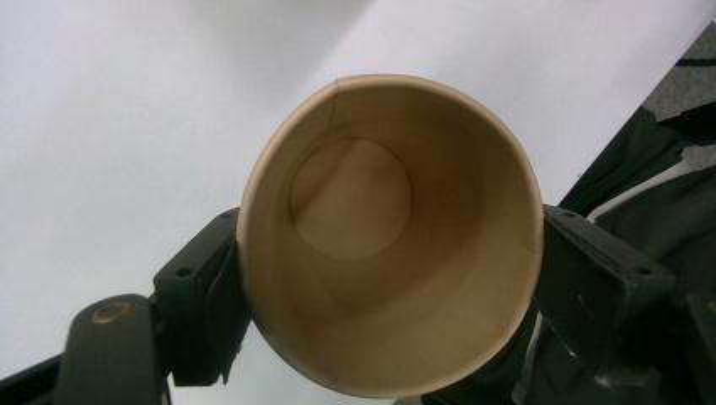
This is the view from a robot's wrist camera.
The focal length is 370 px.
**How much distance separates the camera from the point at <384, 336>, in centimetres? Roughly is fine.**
around 9 cm

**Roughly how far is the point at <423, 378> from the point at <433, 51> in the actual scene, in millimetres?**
around 245 mm

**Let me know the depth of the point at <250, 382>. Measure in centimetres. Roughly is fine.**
around 27 cm

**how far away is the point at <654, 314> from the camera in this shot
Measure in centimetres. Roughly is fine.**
around 6 cm

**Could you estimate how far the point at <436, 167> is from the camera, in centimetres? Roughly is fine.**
around 11 cm

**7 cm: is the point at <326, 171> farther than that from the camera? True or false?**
true

